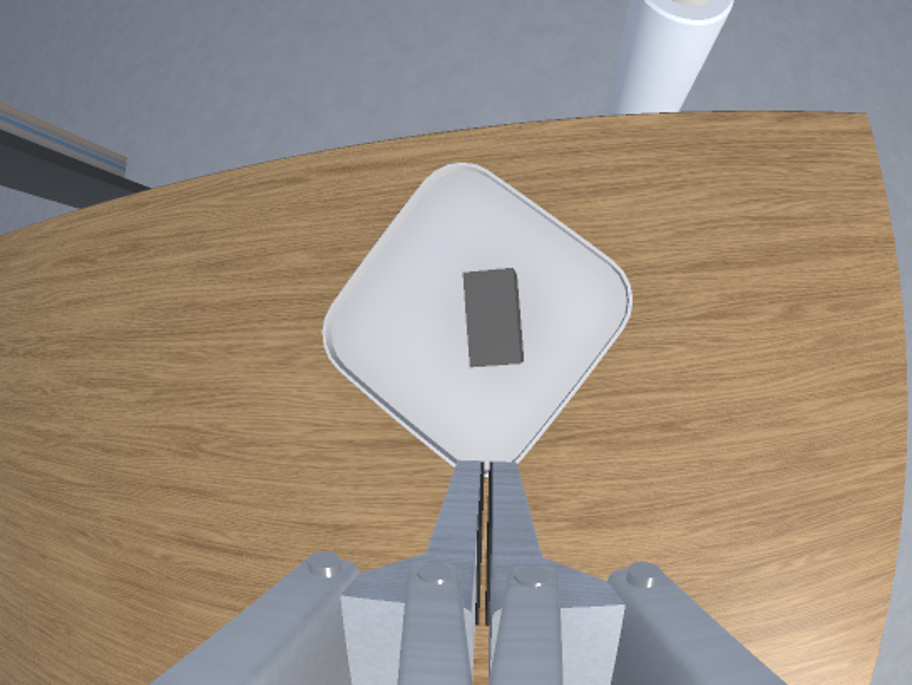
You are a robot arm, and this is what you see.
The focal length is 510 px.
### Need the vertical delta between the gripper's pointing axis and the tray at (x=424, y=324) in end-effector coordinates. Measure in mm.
Up 24 mm

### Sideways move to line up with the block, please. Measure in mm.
Right 2 mm

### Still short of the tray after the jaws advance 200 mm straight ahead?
Yes

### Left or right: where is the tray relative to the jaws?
Left

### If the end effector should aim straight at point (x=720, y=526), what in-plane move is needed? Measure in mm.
Right 177 mm, down 134 mm

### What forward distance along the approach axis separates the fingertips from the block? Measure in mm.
About 217 mm

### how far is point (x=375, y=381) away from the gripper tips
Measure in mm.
About 275 mm

